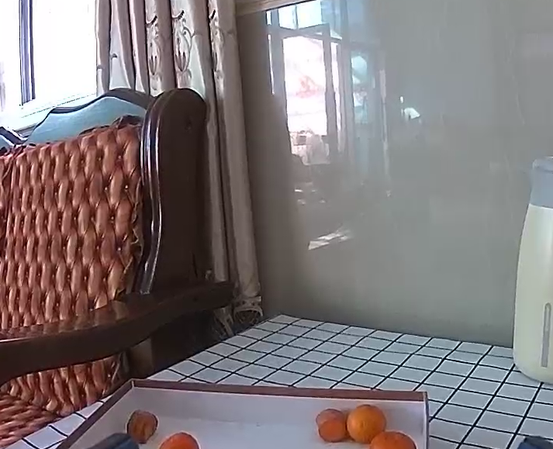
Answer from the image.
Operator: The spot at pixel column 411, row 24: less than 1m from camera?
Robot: Yes
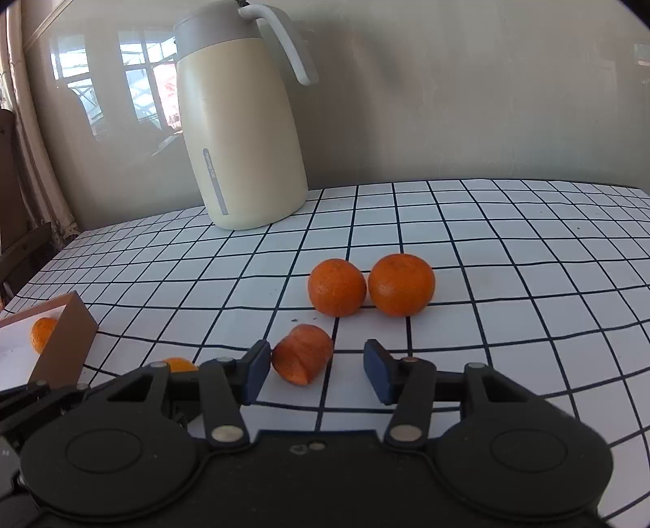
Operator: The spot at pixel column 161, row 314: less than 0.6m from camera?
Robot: Yes
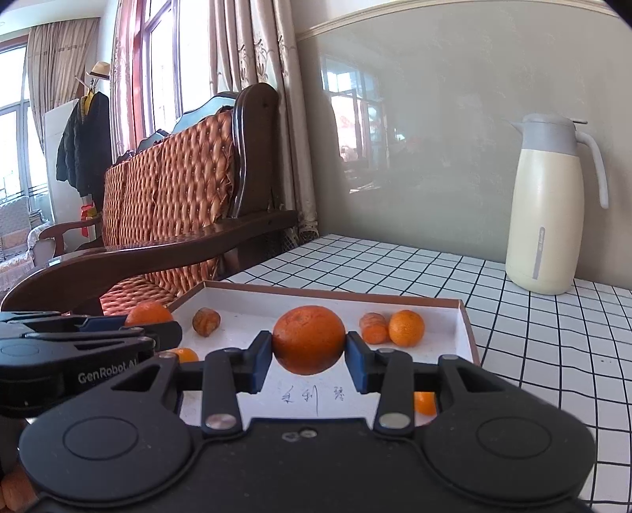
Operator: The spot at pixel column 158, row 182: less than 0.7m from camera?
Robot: No
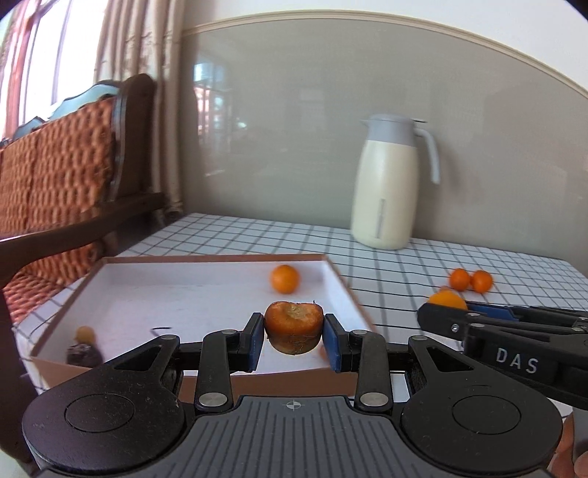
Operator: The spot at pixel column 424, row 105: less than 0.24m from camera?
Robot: No
